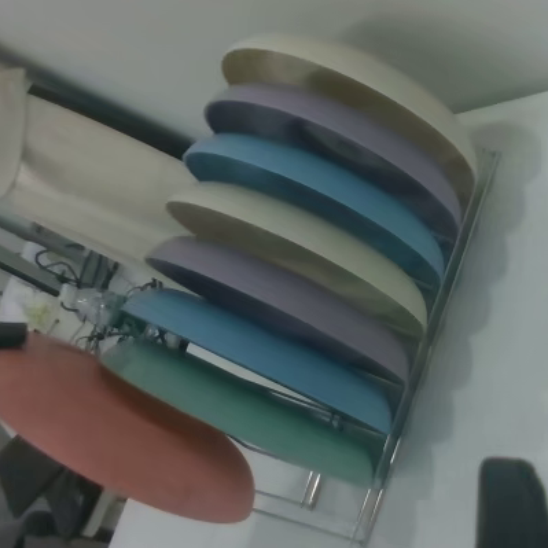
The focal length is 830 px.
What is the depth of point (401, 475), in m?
0.563
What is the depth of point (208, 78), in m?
0.784
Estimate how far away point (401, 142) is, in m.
0.509
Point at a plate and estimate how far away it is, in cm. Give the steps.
Location: (339, 72)
Endpoints: (245, 41), (476, 160)
Size in the image = √((476 − 245)² + (160 − 41)²) = 260 px
Real size ≈ 16.5 cm
Distance from the camera = focal length × real size ÷ size in the image = 830 × 16.5 ÷ 260 = 52.7 cm
